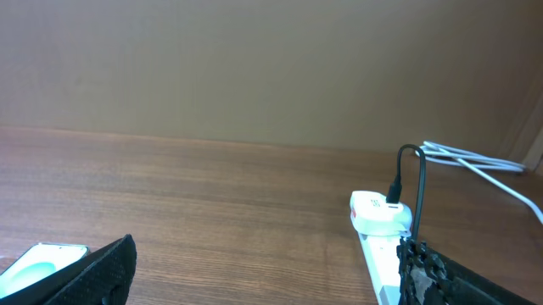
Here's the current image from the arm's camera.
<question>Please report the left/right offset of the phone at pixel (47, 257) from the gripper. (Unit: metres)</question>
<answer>I'd say 0.250 metres left.</answer>
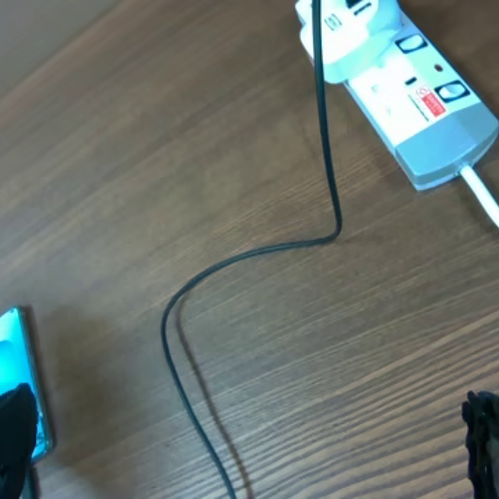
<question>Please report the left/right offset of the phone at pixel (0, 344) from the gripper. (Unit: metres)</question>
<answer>I'd say 0.246 metres left.</answer>
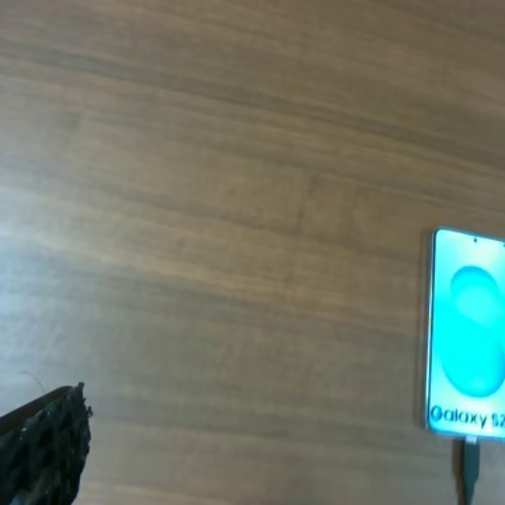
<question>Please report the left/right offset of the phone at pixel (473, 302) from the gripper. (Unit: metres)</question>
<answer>I'd say 0.121 metres right.</answer>
